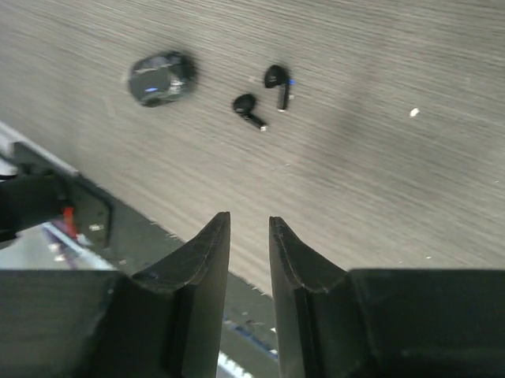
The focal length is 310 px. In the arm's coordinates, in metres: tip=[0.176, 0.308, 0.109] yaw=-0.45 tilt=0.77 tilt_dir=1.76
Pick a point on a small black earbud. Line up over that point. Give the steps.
Small black earbud: pixel (245, 104)
Where the gripper would land: (314, 182)
Offset right in the picture ≈ -0.052 m
Offset up in the picture ≈ 0.056 m
Picture right, in the arm's axes = (cos(yaw), sin(yaw)) = (cos(-0.45), sin(-0.45)) = (0.900, -0.435)
Picture up, in the arm's axes = (-sin(yaw), cos(yaw)) = (0.435, 0.900)
Move = offset right × picture right + offset up × picture up = -0.052 × (0.900, -0.435) + 0.056 × (0.435, 0.900) = (-0.022, 0.073) m
Target = tip + move = (0.176, 0.308) + (-0.022, 0.073) = (0.154, 0.381) m
Distance to move = √((-0.022)² + 0.073²) = 0.076 m
Lined up to begin with (within 0.02 m)? 0.076 ≥ 0.02, so no
